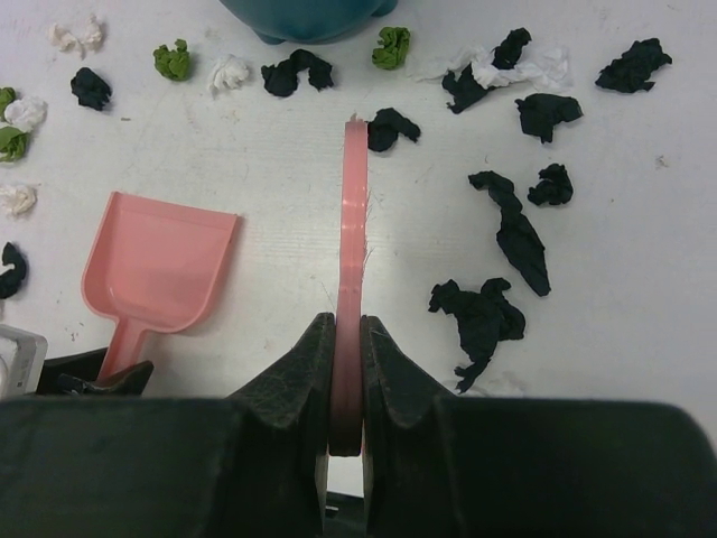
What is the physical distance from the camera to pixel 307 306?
0.42 meters

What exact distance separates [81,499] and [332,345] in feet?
0.28

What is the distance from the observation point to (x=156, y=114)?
46.5 centimetres

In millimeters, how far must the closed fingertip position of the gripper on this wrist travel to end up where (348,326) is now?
16

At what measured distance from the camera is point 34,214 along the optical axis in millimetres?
482

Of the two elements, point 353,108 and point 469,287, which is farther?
point 353,108

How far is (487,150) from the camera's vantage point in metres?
0.40

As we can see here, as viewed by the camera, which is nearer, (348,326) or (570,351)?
(348,326)

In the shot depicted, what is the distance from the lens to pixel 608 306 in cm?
36.9

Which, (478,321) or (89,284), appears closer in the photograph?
(478,321)

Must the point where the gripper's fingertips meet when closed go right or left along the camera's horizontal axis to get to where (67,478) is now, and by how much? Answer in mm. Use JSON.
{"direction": "left", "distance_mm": 17}

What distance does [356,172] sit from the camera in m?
0.16

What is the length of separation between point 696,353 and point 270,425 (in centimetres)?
42.5

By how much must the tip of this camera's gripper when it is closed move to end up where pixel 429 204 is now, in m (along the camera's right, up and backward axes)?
(0.070, 0.076, -0.255)

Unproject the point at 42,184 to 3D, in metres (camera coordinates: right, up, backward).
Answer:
(-0.349, 0.092, -0.484)

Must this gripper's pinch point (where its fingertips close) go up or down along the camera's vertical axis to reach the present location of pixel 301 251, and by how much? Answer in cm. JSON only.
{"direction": "up", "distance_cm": 3.4}

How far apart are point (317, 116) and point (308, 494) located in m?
0.41

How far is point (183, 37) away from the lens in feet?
1.53

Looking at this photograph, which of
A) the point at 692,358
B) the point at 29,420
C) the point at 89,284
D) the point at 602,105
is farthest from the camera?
the point at 89,284

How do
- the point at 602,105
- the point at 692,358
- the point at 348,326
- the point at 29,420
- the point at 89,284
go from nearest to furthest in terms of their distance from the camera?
the point at 29,420, the point at 348,326, the point at 692,358, the point at 602,105, the point at 89,284

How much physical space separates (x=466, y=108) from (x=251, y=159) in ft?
0.70

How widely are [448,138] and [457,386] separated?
0.22m

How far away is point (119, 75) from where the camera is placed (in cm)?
47.7

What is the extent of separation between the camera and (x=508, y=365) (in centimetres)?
37.9

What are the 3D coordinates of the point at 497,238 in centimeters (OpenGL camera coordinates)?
(12.3, 2.5, -38.2)

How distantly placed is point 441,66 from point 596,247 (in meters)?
0.21

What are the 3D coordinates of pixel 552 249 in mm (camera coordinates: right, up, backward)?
(171, 16, -381)
